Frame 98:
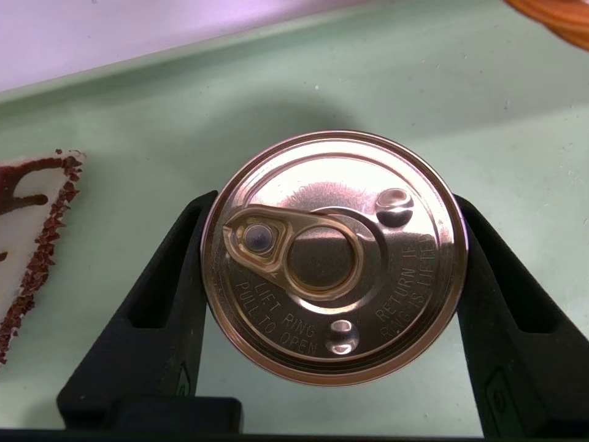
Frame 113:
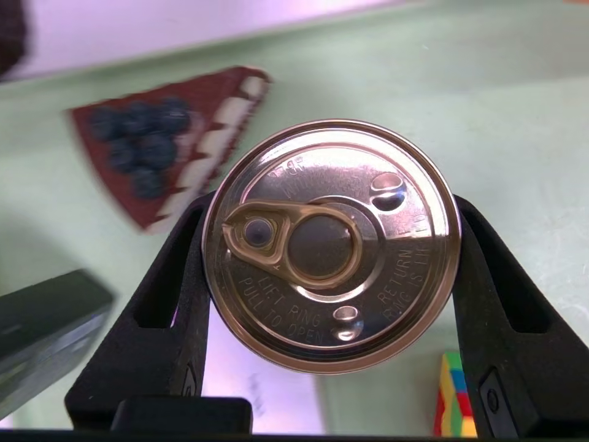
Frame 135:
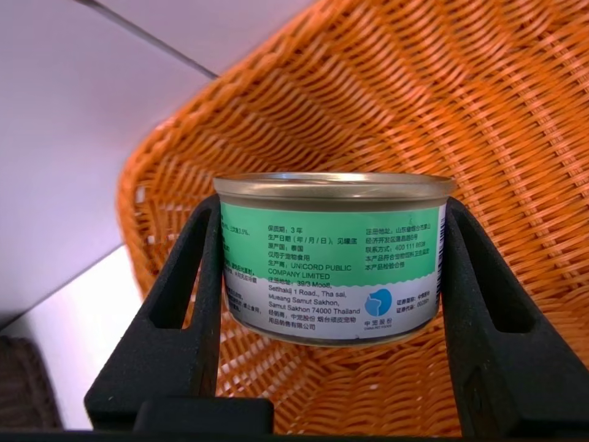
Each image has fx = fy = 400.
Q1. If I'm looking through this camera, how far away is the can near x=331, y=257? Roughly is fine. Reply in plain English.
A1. The camera sees the can near x=331, y=257 at a depth of 9 cm.

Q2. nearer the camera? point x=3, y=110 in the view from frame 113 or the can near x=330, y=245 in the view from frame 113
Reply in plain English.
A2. Of point x=3, y=110 in the view from frame 113 and the can near x=330, y=245 in the view from frame 113, nearest the camera position is the can near x=330, y=245 in the view from frame 113.

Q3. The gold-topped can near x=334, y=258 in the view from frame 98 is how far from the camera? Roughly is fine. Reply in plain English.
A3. The distance from the camera to the gold-topped can near x=334, y=258 in the view from frame 98 is 9 cm.

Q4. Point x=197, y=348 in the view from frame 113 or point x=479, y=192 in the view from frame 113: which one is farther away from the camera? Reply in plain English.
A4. Looking at point x=197, y=348 in the view from frame 113 and point x=479, y=192 in the view from frame 113, the one further back is point x=479, y=192 in the view from frame 113.

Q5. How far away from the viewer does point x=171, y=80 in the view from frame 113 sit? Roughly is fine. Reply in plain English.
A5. The depth at point x=171, y=80 in the view from frame 113 is 22 cm.

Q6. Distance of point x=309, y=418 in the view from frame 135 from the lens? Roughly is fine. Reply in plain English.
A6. Point x=309, y=418 in the view from frame 135 is at a depth of 21 cm.

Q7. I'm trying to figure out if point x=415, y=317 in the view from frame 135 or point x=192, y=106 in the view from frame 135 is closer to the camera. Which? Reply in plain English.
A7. Checking point x=415, y=317 in the view from frame 135 against point x=192, y=106 in the view from frame 135, the one with less depth is point x=415, y=317 in the view from frame 135.

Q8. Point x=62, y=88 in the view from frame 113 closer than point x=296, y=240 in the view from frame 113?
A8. No.

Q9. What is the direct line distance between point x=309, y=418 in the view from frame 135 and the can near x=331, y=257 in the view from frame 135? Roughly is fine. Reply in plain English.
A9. In the real scene, point x=309, y=418 in the view from frame 135 and the can near x=331, y=257 in the view from frame 135 are separated by 15 cm, point to point.

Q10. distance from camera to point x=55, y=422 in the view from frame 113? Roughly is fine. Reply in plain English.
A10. Relative to the camera, point x=55, y=422 in the view from frame 113 sits at a depth of 28 cm.

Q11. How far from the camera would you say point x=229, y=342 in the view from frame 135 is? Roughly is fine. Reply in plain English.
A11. The distance from the camera to point x=229, y=342 in the view from frame 135 is 22 cm.

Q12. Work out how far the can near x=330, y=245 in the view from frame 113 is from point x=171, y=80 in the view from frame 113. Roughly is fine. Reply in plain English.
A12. The actual distance between the can near x=330, y=245 in the view from frame 113 and point x=171, y=80 in the view from frame 113 is close to 17 cm.

